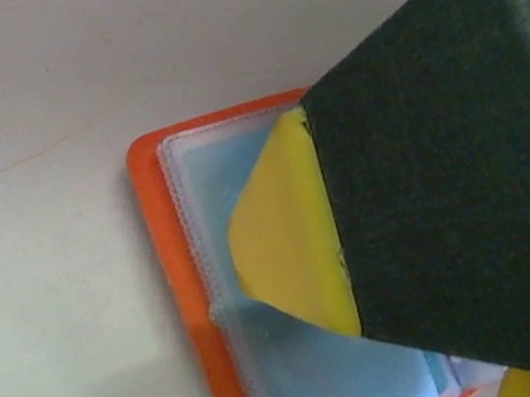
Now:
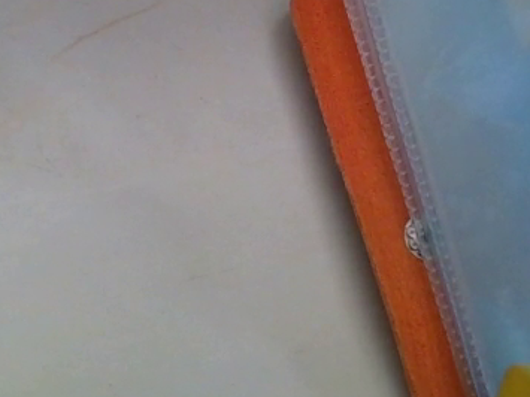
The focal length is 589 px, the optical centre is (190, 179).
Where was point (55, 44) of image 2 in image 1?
out of view
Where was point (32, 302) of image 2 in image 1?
out of view
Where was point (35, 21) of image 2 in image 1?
out of view
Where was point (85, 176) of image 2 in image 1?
out of view
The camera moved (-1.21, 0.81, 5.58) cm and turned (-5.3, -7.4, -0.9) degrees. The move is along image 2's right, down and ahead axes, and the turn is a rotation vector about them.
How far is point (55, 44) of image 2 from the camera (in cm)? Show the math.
Match in image 1: out of view, so can't triangulate
Estimated depth: about 10.5 cm
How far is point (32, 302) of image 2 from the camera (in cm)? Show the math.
Match in image 1: out of view, so can't triangulate
Estimated depth: about 9.8 cm
